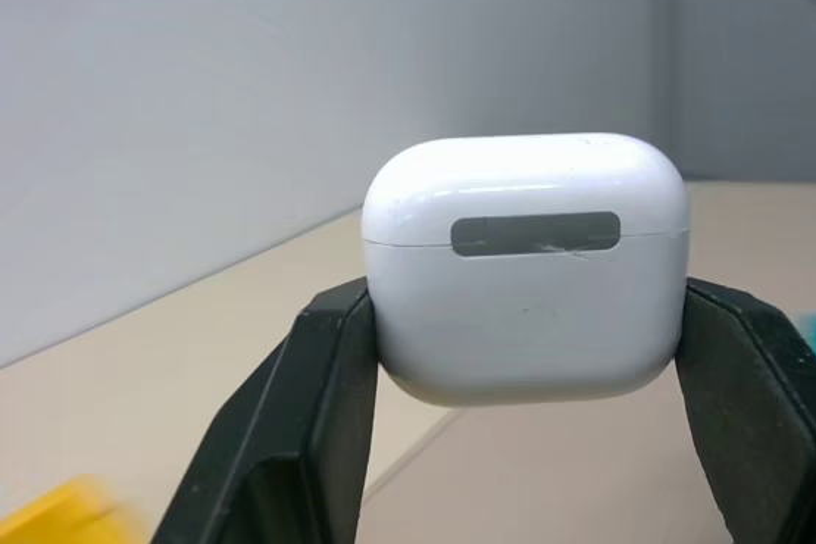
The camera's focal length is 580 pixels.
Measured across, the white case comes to 5 cm.
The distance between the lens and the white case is 8 cm.
